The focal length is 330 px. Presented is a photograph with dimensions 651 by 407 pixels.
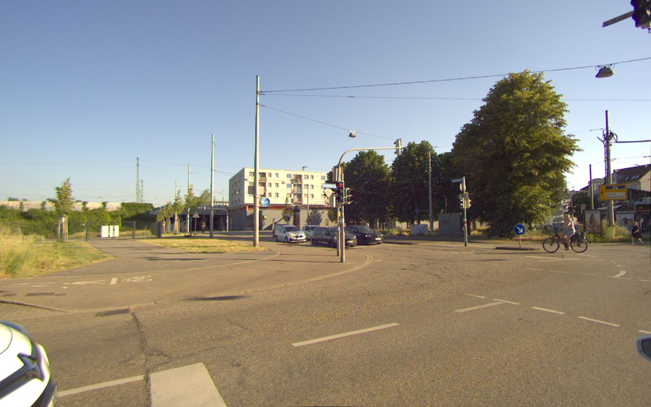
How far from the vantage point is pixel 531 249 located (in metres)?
15.4

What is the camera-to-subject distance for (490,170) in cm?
3316

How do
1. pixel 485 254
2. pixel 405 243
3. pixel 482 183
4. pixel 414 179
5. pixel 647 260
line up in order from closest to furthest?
pixel 647 260, pixel 485 254, pixel 405 243, pixel 482 183, pixel 414 179

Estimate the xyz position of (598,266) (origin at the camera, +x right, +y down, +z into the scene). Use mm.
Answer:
(8074, 1726, 9979)

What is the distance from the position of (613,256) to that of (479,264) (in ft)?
18.3

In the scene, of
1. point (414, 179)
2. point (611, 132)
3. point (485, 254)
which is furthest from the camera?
point (414, 179)

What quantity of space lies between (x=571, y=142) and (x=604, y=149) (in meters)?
2.37

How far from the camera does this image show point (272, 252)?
52.3ft

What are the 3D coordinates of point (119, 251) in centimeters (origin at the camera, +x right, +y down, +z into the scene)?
(-1043, 220, 1671)

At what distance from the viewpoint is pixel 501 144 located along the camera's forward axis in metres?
33.4

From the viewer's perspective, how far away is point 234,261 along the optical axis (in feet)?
42.1

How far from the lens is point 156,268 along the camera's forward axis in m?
11.3

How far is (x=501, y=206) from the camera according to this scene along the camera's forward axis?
34.1 metres

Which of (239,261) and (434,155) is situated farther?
(434,155)

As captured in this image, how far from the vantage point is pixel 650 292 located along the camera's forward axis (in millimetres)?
6444

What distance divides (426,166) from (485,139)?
14.1m

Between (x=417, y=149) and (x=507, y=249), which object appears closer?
(x=507, y=249)

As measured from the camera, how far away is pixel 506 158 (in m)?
33.1

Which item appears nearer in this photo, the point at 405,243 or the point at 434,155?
the point at 405,243

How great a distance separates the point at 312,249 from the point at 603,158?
26736mm

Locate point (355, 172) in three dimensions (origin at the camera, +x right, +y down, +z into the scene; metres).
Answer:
(4.45, -5.18, 53.98)

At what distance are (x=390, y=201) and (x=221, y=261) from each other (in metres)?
41.8

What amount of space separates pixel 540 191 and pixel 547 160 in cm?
276
